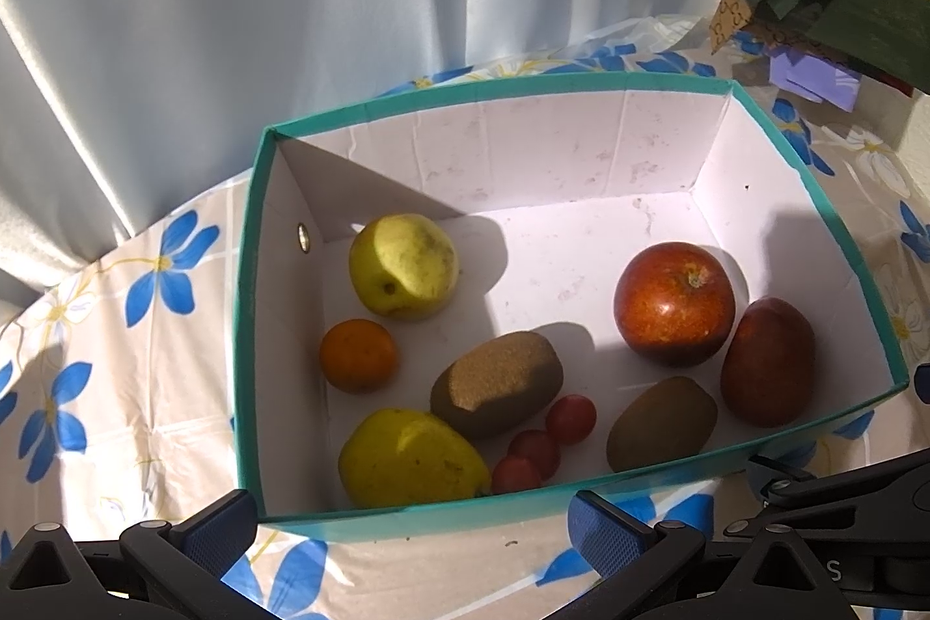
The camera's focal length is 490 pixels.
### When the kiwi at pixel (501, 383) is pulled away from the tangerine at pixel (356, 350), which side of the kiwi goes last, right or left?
Left

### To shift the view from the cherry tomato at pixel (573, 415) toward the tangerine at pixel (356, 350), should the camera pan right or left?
Left

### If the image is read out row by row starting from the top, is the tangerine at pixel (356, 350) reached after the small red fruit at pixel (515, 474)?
No

